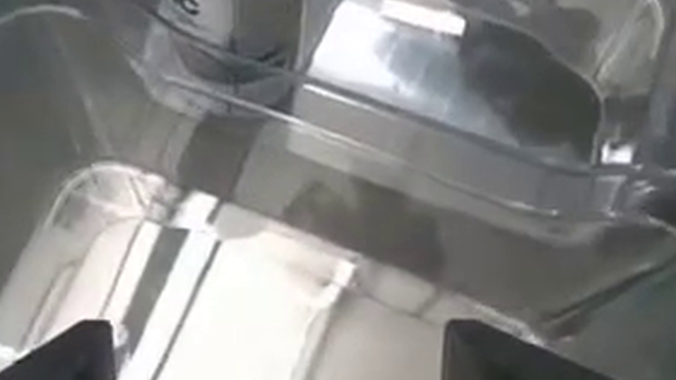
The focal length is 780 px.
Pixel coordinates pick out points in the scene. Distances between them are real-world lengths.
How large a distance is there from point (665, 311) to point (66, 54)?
0.227 m

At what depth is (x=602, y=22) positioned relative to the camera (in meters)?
0.404

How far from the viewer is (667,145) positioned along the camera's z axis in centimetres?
34.2

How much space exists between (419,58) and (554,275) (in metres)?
0.118

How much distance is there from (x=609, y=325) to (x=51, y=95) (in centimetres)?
23.1

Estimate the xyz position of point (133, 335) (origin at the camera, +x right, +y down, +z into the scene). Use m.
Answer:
(-0.089, 0.063, 0.325)

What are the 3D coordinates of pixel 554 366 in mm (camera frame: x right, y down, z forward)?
(24, 20, 92)

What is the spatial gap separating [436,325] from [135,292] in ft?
0.428

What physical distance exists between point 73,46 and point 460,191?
0.592 ft

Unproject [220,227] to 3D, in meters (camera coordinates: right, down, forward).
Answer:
(-0.054, 0.017, 0.347)

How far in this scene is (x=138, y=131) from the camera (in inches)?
14.17

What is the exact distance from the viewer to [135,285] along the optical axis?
0.333m

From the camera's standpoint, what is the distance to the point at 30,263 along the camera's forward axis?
1.088 feet

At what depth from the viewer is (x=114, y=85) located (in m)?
0.336

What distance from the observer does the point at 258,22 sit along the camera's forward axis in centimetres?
29.2

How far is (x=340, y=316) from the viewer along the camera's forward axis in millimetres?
338

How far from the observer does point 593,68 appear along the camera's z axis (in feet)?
1.294

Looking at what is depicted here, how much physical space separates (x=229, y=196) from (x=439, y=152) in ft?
0.320
